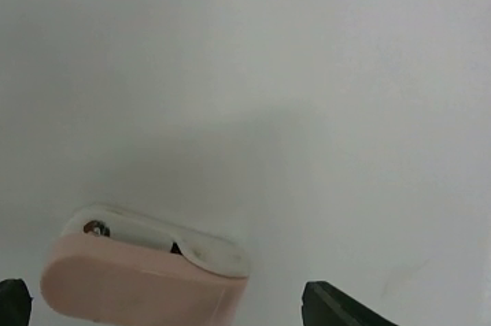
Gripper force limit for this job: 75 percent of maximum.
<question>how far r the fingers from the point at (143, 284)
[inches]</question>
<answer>about 0.5 inches</answer>
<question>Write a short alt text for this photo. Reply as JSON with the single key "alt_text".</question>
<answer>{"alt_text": "A small pink and white object with rounded ends on a plain pale surface, with dark gripper tips at the bottom edge."}</answer>
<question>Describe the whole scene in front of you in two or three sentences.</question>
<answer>A pink and white object with rounded ends lies on a plain pale surface, partly cut off by the bottom of the view. It has a small metallic part near one end and sits between the dark tips of my gripper. The rest of the surface looks empty, with a soft shadow above the object.</answer>
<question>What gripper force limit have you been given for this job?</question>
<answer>My gripper force limit is 75 percent of maximum.</answer>
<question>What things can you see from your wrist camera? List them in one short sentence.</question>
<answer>I can see a pink and white object, a plain pale surface, and the dark tips of my gripper.</answer>
